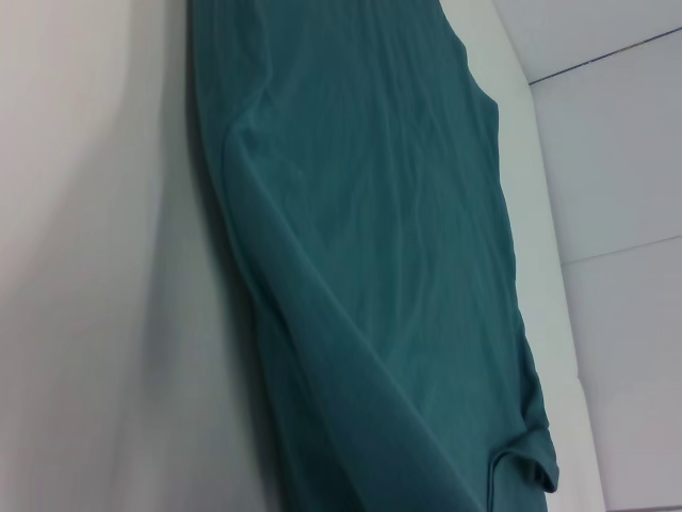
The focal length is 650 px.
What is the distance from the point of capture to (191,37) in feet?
0.908

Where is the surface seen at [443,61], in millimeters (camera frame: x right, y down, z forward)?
(111, -200, 655)

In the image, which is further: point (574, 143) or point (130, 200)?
point (574, 143)

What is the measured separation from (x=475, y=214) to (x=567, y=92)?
67.4 cm

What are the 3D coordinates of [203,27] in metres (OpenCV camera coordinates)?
(-0.054, -0.098, 0.273)

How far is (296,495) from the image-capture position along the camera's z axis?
0.258 meters

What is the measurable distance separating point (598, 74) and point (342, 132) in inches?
36.43

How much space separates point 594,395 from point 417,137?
1.904 ft

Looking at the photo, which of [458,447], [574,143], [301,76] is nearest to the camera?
[301,76]

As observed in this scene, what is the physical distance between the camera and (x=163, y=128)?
9.66 inches

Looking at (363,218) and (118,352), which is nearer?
(118,352)

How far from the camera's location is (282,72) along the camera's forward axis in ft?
1.108

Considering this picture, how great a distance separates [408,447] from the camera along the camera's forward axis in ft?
0.844

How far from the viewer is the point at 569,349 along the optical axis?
91.7 cm

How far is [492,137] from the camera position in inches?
29.82

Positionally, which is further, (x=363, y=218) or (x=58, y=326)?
(x=363, y=218)

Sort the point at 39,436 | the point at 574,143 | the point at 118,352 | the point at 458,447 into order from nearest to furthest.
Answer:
1. the point at 39,436
2. the point at 118,352
3. the point at 458,447
4. the point at 574,143

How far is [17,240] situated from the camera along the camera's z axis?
0.585ft

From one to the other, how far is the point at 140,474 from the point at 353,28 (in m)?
0.351

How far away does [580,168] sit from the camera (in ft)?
3.588

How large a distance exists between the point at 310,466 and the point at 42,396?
12.2 centimetres

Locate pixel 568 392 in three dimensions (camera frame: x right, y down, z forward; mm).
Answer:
(298, 166, 830)

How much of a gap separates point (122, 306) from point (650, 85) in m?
1.104
